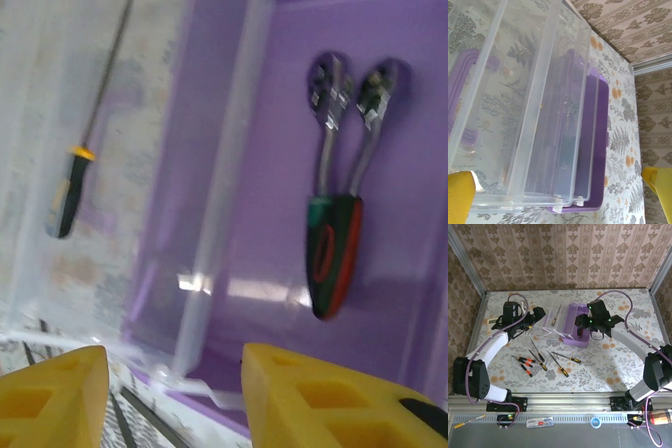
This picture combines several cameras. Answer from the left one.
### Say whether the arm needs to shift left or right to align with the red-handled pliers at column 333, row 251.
For the red-handled pliers at column 333, row 251, it's right.

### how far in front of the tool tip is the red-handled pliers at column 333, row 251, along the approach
9.8 centimeters ahead.

